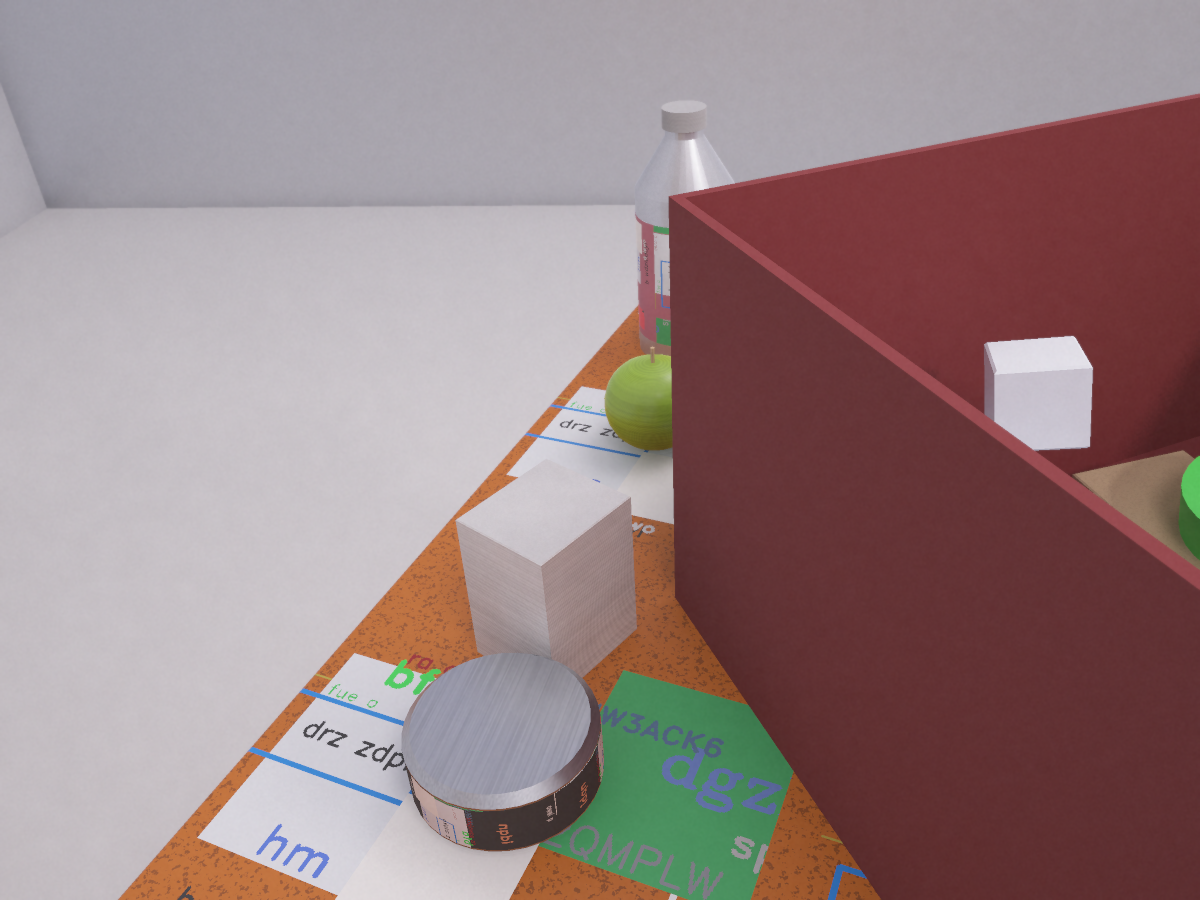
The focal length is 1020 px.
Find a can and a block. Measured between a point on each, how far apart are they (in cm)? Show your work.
Can: pixel (504, 751), depth ≈ 41.8 cm
Block: pixel (551, 568), depth ≈ 44.4 cm
Difference across the image ≈ 7.4 cm
Depth difference = 44.4 − 41.8 = 2.6 cm
Straight-line distance = √(difference across the image² + depth difference²) = √(7.4² + 2.6²) = 7.8 cm
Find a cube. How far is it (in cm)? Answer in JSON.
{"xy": [1040, 391], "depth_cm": 43.7}
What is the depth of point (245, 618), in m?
1.77
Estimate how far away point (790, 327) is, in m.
0.35
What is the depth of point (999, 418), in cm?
44.6
